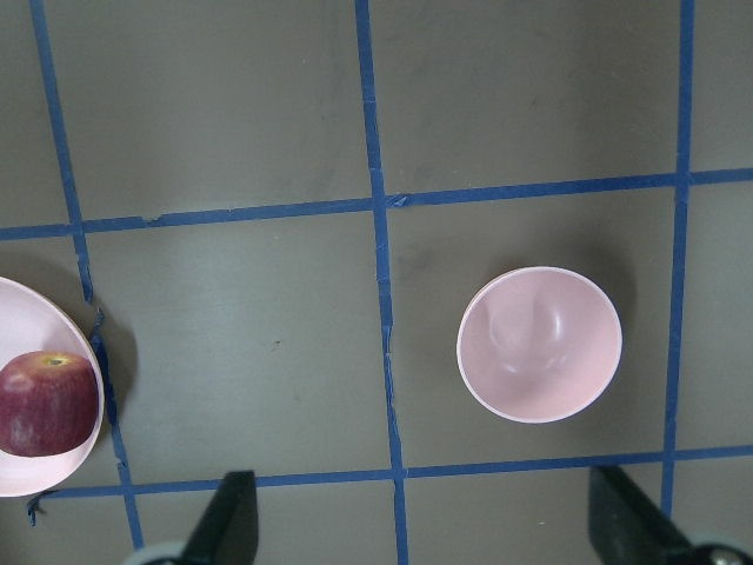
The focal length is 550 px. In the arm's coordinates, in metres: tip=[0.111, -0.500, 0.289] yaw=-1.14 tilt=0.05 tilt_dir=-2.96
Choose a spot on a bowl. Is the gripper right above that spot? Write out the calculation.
Bowl: at (539, 336)
Where the gripper would land: (400, 299)
Gap right in the picture ≈ 0.112 m
Gap up in the picture ≈ -0.032 m
Picture right, in the arm's axes = (cos(yaw), sin(yaw)) = (cos(-1.14), sin(-1.14)) = (0.418, -0.909)
Picture up, in the arm's axes = (-sin(yaw), cos(yaw)) = (0.909, 0.418)
Move = gap right · picture right + gap up · picture up = 0.112 · (0.418, -0.909) + (-0.032) · (0.909, 0.418) = (0.018, -0.115) m
New position = tip + move = (0.111, -0.500) + (0.018, -0.115) = (0.129, -0.615) m
Length of the move = √(0.018² + (-0.115)²) = 0.116 m
Lined up (within 0.02 m)? 0.116 ≥ 0.02, so no
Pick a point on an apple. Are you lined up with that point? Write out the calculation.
Apple: at (48, 387)
Where the gripper would land: (400, 299)
Gap right in the picture ≈ -0.258 m
Gap up in the picture ≈ -0.048 m
Picture right, in the arm's axes = (cos(yaw), sin(yaw)) = (cos(-1.14), sin(-1.14)) = (0.418, -0.909)
Picture up, in the arm's axes = (-sin(yaw), cos(yaw)) = (0.909, 0.418)
Move = gap right · picture right + gap up · picture up = -0.258 · (0.418, -0.909) + (-0.048) · (0.909, 0.418) = (-0.151, 0.214) m
New position = tip + move = (0.111, -0.500) + (-0.151, 0.214) = (-0.040, -0.286) m
Length of the move = √((-0.151)² + 0.214²) = 0.262 m
Lined up (within 0.02 m)? 0.262 ≥ 0.02, so no
